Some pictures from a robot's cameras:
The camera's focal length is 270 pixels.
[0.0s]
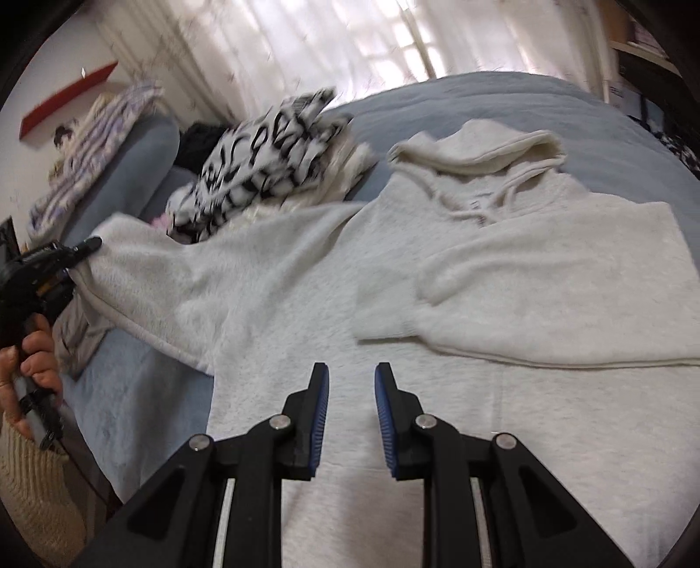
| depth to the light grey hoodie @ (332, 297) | 12 inches |
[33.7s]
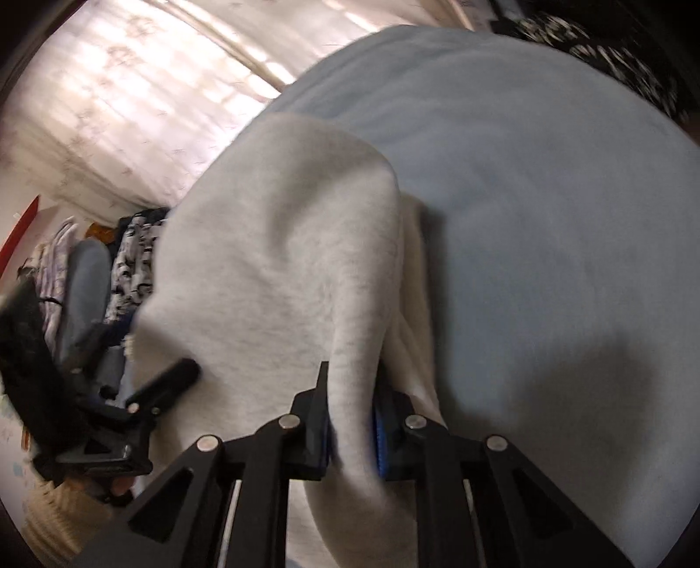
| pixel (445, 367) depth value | 5 inches |
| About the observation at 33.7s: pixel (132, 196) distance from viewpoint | 43 inches |
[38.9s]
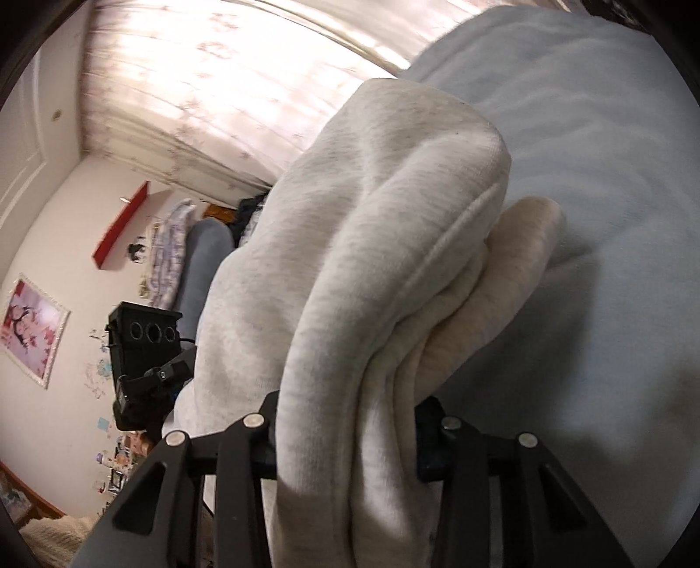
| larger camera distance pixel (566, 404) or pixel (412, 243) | pixel (566, 404) |
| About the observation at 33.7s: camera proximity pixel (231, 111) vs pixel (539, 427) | pixel (539, 427) |
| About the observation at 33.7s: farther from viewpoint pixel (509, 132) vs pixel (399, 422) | pixel (509, 132) |
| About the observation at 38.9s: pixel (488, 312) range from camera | 4 inches |
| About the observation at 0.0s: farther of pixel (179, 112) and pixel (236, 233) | pixel (179, 112) |
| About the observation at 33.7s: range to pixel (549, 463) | 3 inches |
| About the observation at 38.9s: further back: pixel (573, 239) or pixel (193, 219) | pixel (193, 219) |
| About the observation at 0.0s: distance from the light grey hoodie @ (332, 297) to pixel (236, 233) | 7 inches |
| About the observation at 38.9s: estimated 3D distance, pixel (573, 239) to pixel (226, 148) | 67 inches |
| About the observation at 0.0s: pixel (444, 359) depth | 8 inches |
